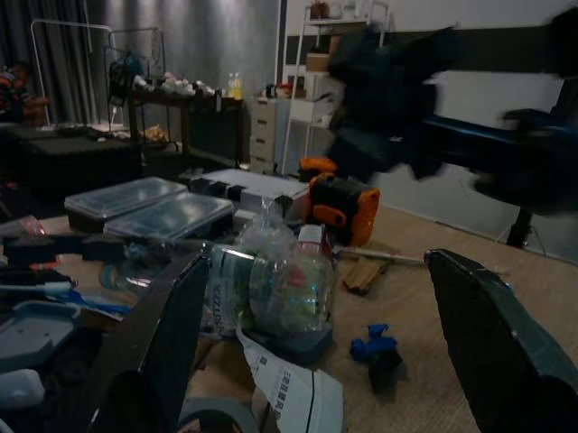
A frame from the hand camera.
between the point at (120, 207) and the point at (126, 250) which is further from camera Probably the point at (120, 207).
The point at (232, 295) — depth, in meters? I'd say 0.293 m.
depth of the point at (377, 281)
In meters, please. The camera is 0.414 m from the point at (377, 281).
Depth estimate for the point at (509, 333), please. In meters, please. Looks like 0.070 m.
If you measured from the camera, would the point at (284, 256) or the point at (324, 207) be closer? The point at (284, 256).
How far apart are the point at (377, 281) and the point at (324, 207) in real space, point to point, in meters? They're about 0.139 m apart.
